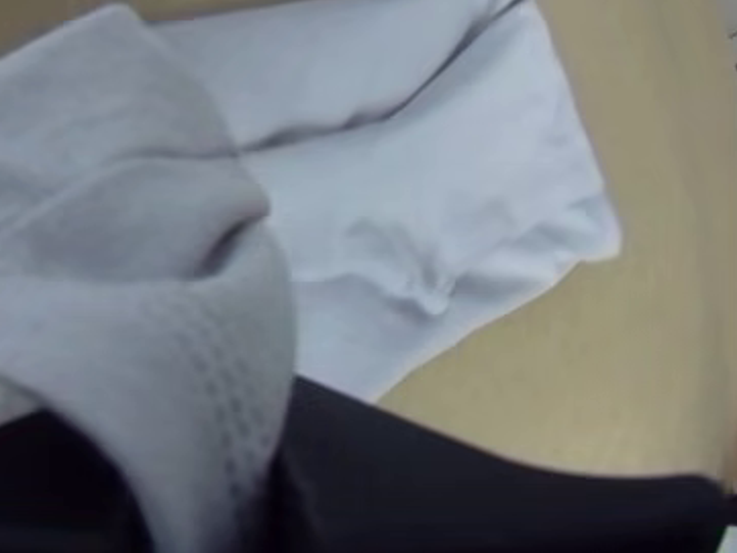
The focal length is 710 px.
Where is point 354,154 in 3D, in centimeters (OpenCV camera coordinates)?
(-0.6, -5.3, 30.5)

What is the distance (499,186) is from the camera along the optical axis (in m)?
0.380

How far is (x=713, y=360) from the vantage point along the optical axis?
2.118 ft

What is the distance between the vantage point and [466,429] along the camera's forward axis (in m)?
0.391

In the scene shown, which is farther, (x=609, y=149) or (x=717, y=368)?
(x=717, y=368)

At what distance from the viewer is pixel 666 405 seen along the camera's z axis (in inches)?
22.33

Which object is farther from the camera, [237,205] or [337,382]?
[337,382]

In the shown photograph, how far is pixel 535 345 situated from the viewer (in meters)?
0.437

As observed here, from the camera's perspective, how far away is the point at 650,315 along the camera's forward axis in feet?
1.791

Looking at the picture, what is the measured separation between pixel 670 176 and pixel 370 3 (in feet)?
1.235

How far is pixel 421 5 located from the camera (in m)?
0.349

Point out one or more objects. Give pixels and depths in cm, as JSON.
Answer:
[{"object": "t-shirt", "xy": [431, 158], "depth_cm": 34.0}]

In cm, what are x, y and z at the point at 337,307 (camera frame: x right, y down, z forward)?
(-1.3, 1.3, 30.4)

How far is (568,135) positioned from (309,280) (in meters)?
0.217

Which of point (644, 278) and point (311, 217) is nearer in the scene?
point (311, 217)

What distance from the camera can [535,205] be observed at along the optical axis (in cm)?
40.7

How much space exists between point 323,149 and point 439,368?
0.468ft

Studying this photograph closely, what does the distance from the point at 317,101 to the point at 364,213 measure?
0.053m
